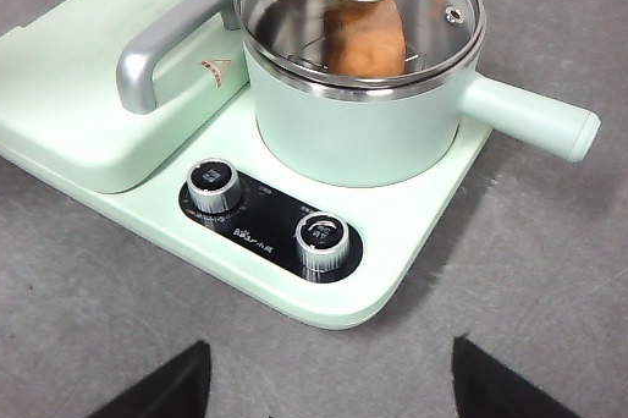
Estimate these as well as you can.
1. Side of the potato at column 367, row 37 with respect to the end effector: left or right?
Right!
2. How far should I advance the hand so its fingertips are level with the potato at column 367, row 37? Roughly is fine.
About 10 inches.
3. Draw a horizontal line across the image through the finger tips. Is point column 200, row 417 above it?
No.
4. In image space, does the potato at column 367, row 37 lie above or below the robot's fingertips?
Above.
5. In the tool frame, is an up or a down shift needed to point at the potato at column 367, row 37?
Up.
